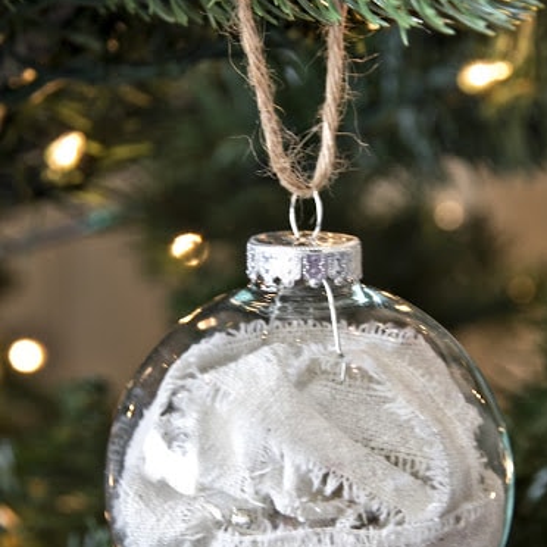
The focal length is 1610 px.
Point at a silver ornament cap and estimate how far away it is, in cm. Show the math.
Location: (303, 258)
Endpoints: (247, 259), (360, 258)
Apparent size = √((360 − 247)² + (259 − 258)²) = 113 px
Physical size ≈ 2.1 cm
Depth = focal length × physical size / apparent size = 1610 × 2.1 / 113 = 29.9 cm
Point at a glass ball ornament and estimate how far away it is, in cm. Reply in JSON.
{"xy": [309, 471], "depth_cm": 28.5}
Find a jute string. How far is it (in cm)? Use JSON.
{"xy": [246, 18], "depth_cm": 28.9}
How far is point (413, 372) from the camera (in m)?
0.301
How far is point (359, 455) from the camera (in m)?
0.287
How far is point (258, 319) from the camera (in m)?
0.305
